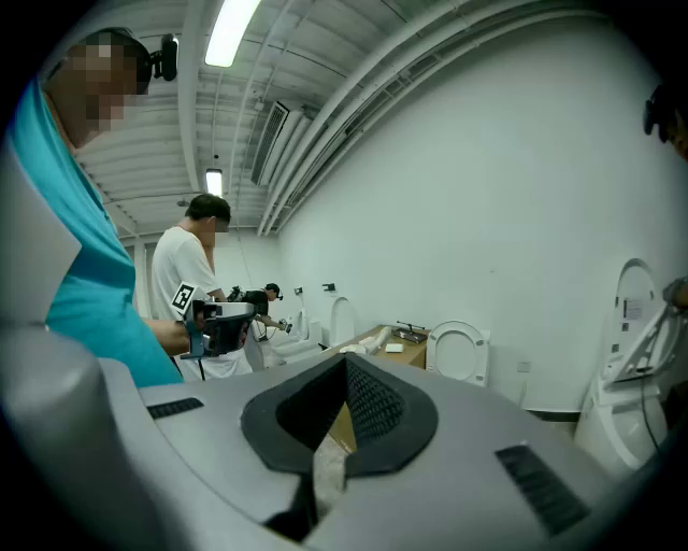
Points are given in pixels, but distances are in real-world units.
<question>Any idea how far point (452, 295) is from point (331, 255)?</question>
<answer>around 1.49 m</answer>
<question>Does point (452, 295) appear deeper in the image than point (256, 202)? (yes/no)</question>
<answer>no</answer>
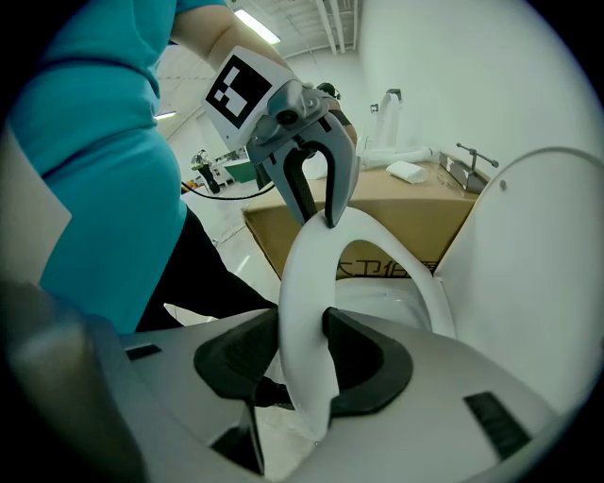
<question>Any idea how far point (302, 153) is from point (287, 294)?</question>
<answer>around 0.14 m</answer>
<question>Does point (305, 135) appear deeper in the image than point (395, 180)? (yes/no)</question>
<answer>no</answer>
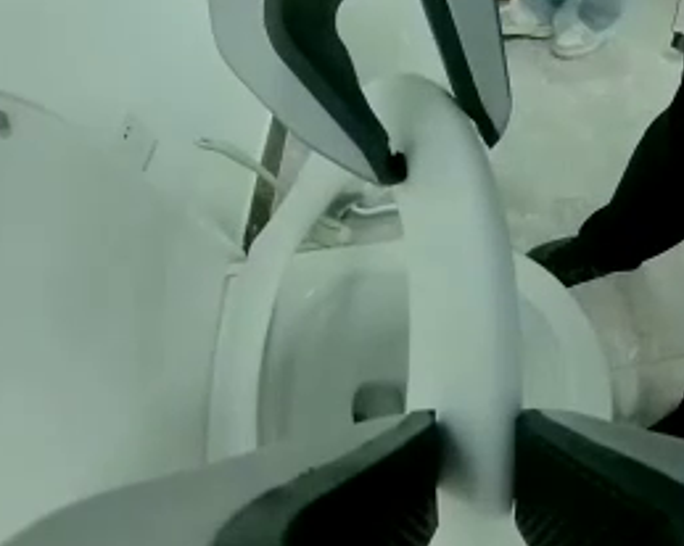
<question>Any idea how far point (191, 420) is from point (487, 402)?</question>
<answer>around 0.38 m</answer>
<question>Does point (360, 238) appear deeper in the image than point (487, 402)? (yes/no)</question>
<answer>yes</answer>
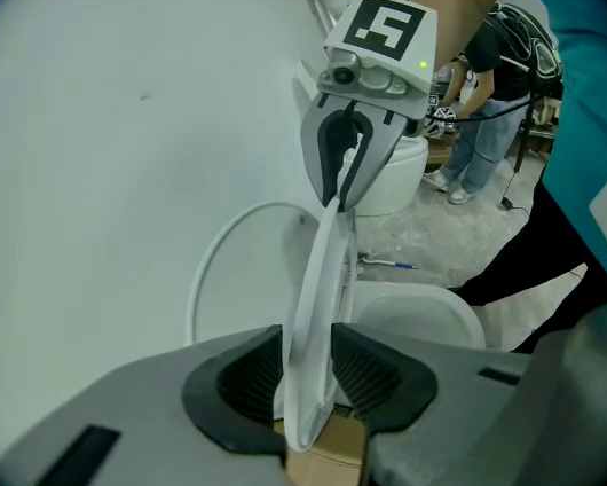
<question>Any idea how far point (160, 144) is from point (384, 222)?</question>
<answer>around 1.14 m</answer>
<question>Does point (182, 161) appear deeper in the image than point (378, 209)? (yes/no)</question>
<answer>no</answer>
